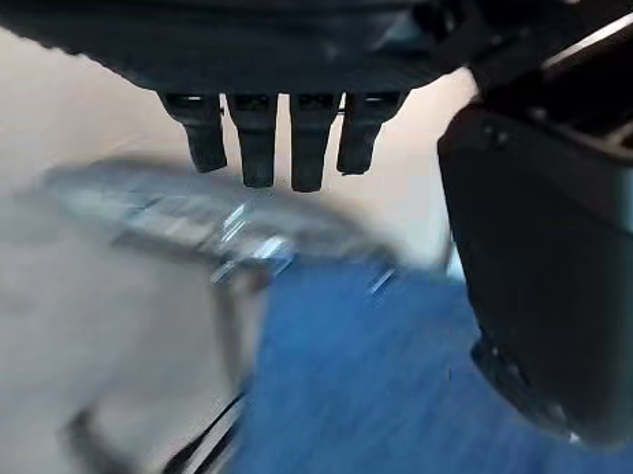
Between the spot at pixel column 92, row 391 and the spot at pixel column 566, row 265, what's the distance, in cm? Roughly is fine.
The straight-line distance between the spot at pixel column 92, row 391 and the spot at pixel column 566, row 265 is 70 cm.
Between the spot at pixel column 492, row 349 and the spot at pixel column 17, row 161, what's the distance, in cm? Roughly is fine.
The straight-line distance between the spot at pixel column 492, row 349 and the spot at pixel column 17, row 161 is 59 cm.
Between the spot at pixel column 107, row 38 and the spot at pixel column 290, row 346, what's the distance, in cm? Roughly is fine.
The straight-line distance between the spot at pixel column 107, row 38 and the spot at pixel column 290, row 346 is 42 cm.
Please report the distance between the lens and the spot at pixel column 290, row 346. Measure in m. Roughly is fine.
In this image, the depth of the spot at pixel column 290, row 346 is roughly 0.45 m.
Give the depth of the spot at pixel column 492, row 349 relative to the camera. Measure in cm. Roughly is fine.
The spot at pixel column 492, row 349 appears at a camera distance of 10 cm.
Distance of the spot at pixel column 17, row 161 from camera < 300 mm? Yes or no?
No.
